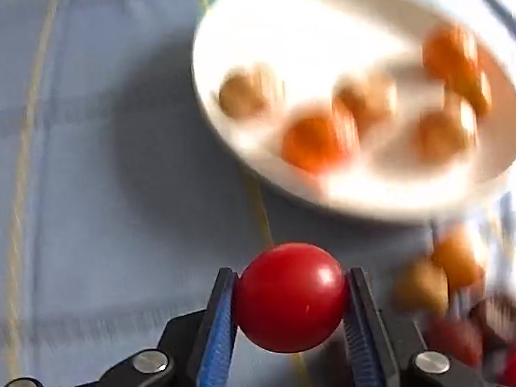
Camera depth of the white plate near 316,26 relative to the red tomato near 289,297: farther.
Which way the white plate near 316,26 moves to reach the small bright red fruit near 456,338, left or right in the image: right.
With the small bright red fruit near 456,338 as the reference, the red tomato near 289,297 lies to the left in the picture.
